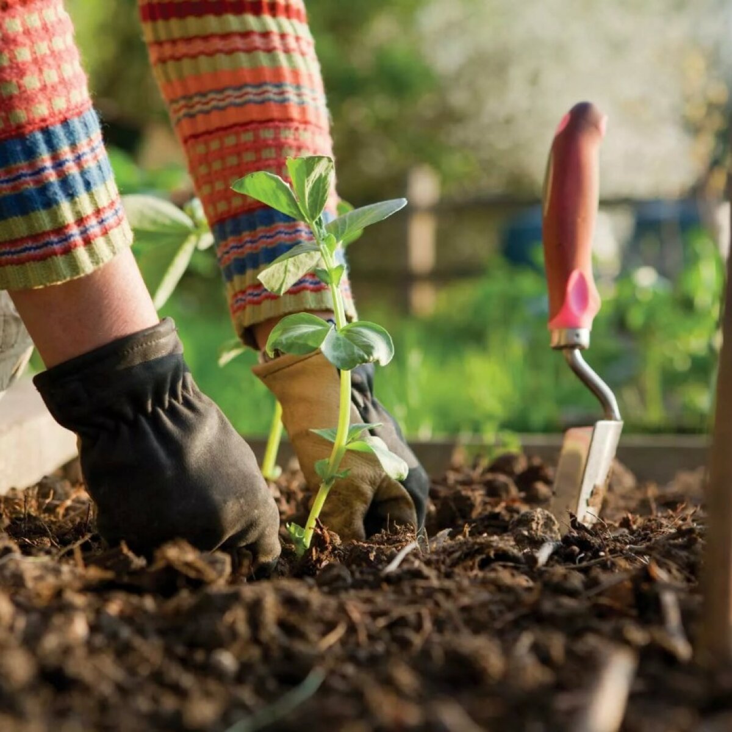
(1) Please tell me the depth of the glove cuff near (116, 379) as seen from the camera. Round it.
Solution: 75 centimeters
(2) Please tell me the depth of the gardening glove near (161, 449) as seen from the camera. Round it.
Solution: 75 centimeters
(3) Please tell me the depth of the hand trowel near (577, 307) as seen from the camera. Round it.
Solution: 92 centimeters
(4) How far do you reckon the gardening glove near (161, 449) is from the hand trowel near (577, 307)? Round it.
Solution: 31 centimeters
